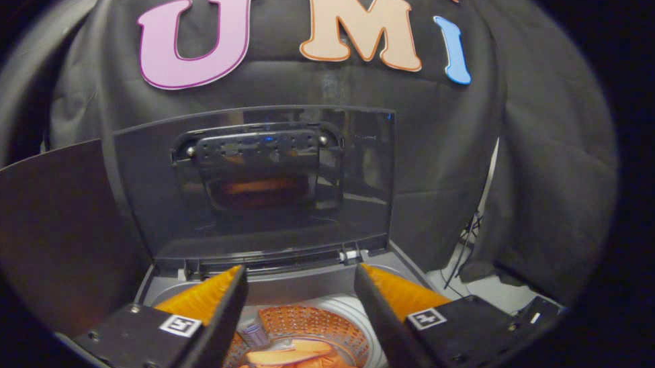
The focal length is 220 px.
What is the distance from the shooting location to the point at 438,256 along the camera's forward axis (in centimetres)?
82.4

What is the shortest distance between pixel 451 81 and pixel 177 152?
27.44 inches

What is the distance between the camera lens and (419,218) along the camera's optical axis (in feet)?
2.191

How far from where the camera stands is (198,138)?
0.203 meters

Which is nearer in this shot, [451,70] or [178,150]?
[178,150]

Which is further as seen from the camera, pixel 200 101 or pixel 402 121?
pixel 402 121

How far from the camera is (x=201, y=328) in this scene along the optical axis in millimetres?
57

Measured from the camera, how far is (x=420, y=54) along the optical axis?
0.446m

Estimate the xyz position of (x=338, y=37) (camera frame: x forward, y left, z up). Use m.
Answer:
(0.372, -0.036, 0.360)

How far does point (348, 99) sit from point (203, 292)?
1.533ft

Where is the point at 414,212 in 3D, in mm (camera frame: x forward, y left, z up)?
(648, -273, -101)

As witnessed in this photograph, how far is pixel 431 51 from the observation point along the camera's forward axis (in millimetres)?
452

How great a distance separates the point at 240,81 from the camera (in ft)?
1.203

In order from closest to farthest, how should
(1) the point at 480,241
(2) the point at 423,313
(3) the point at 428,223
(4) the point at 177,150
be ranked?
1. (2) the point at 423,313
2. (4) the point at 177,150
3. (3) the point at 428,223
4. (1) the point at 480,241

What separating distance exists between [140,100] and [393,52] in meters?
0.596

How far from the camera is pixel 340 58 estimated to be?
0.398 meters

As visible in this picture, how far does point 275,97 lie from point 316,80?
0.096 meters
